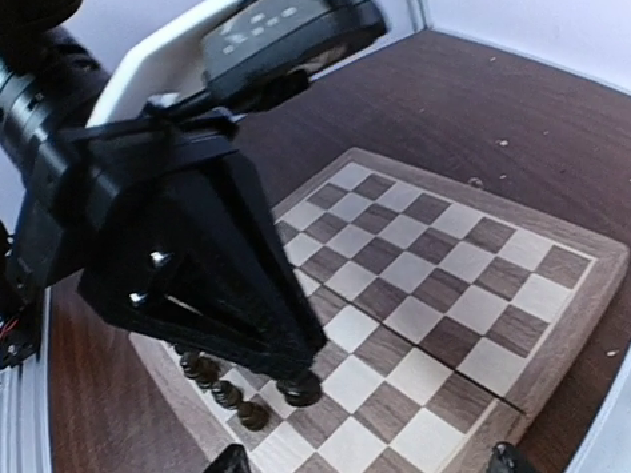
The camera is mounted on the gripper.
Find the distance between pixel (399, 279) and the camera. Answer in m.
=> From the viewpoint of this photo, pixel (399, 279) is 0.314 meters away.
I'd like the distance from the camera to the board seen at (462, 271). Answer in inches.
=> Measured from the camera, the board seen at (462, 271) is 11.8 inches away.
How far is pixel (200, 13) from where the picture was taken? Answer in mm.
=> The distance from the camera to pixel (200, 13) is 119 millimeters.
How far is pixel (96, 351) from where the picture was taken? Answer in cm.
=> The depth of pixel (96, 351) is 40.6 centimeters.
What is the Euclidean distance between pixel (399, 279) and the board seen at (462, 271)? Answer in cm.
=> Taking depth into account, pixel (399, 279) and the board seen at (462, 271) are 4.4 centimeters apart.
